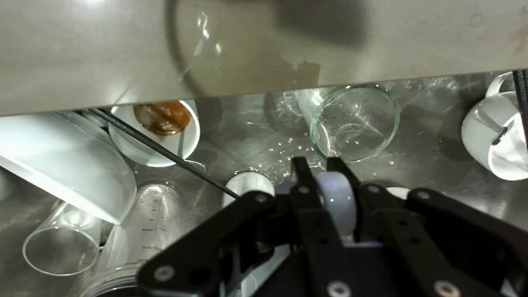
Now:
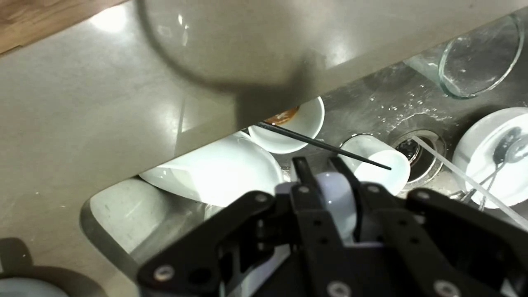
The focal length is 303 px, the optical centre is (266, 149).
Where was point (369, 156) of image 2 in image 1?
hidden
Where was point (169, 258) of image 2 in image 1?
on the gripper
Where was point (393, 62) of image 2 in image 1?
[214, 95]
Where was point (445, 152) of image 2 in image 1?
hidden
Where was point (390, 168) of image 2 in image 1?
hidden
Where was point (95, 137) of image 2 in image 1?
out of view
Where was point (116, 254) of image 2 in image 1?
out of view
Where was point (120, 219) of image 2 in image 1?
out of view
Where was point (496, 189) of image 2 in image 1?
hidden
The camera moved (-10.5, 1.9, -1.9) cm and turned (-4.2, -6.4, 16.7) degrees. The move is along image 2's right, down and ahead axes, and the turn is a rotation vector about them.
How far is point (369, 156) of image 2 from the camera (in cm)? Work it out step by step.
Same point in image 1: hidden, so can't triangulate
Depth by eye: about 39.5 cm
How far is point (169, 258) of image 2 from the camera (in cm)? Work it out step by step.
Same point in image 1: it moves with the camera, so can't triangulate
Depth by eye: about 8.8 cm
